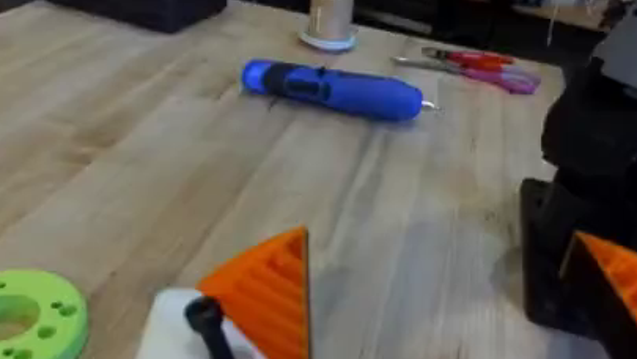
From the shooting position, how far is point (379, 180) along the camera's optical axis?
547 millimetres

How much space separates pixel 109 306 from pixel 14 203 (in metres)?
0.143

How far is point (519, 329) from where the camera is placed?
0.403 m

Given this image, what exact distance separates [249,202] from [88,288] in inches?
6.13

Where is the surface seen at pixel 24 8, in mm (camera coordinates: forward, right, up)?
(818, -416, 240)

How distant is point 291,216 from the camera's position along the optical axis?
0.480 metres

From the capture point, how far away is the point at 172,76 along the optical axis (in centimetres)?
69.0

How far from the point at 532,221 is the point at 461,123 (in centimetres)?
20.5

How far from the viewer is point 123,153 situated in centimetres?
53.0

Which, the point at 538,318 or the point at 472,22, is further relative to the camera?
the point at 472,22

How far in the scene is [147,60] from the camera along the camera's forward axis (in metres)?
0.717

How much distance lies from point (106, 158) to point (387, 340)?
1.003 ft

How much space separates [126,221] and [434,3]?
1.286m

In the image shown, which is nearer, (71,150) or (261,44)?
(71,150)

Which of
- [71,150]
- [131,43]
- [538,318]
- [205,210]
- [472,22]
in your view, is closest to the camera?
[538,318]

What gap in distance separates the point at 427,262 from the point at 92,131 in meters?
0.342

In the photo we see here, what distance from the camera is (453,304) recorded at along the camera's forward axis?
0.415 meters

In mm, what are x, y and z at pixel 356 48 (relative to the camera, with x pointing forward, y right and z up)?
(848, 55, 189)

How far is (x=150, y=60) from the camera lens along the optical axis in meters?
0.719

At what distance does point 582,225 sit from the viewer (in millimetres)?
437

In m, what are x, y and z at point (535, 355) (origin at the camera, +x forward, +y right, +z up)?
(0.384, 0.147, -0.119)

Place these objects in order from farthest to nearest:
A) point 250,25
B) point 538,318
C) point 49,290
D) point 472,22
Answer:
point 472,22
point 250,25
point 538,318
point 49,290

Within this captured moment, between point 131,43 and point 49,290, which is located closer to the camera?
point 49,290
